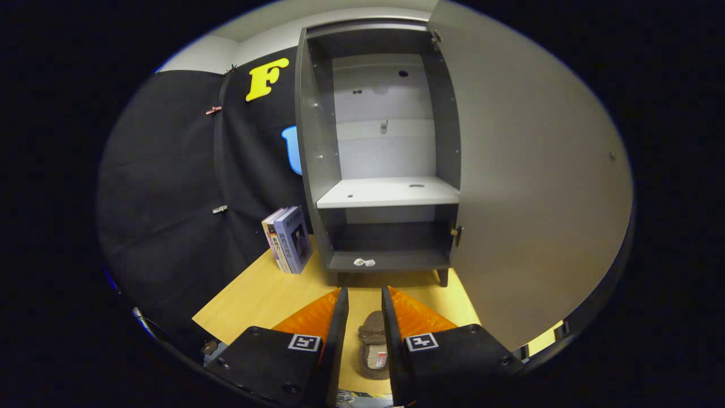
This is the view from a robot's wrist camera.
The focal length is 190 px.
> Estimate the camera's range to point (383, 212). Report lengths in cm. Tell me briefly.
I'd say 70.3 cm.
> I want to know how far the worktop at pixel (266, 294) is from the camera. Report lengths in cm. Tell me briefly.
That's 48.4 cm.
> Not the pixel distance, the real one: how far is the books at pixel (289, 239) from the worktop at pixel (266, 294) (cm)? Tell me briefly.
They're about 23.5 cm apart.
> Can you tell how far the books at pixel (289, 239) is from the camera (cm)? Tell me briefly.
The books at pixel (289, 239) sits about 56.1 cm away.
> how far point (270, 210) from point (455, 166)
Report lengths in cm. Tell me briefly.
About 85.6 cm, straight-line.
